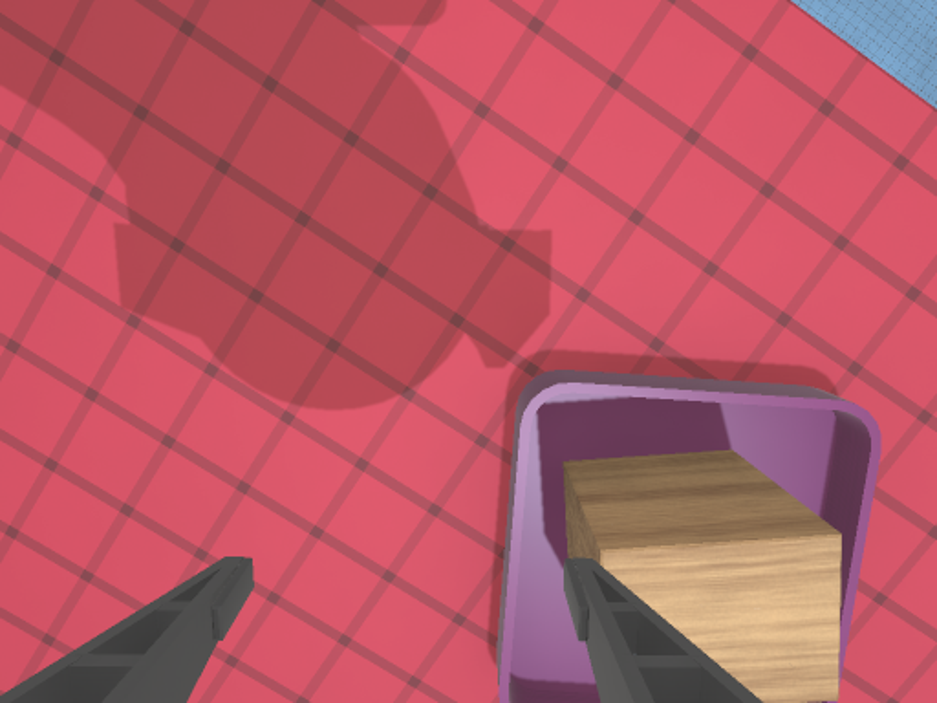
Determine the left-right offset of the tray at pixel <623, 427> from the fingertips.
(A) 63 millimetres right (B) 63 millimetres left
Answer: (A)
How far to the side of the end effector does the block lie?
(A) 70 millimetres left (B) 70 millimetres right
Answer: (B)
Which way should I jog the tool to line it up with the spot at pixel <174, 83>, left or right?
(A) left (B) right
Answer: (A)
